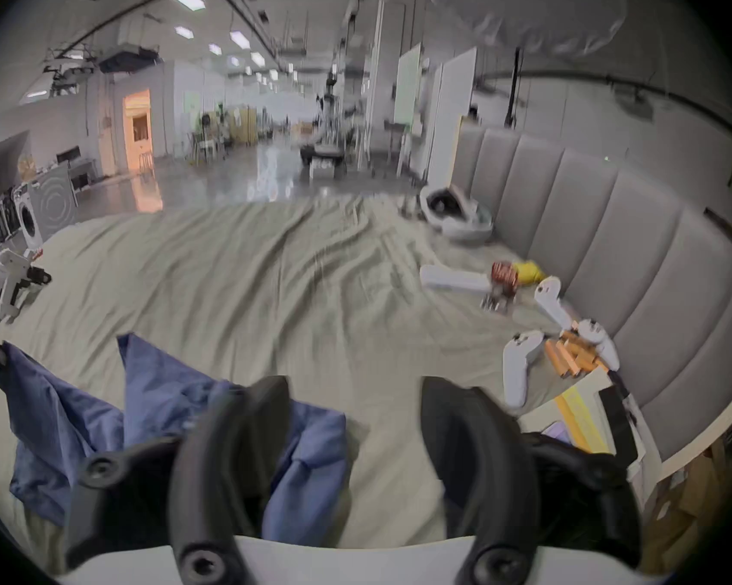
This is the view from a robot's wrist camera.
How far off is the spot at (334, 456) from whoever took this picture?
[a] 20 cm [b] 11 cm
a
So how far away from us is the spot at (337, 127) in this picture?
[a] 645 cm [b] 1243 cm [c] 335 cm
c
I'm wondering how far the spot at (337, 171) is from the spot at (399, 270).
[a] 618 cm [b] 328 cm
b
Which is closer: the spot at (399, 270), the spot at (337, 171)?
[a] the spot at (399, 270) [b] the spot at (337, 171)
a
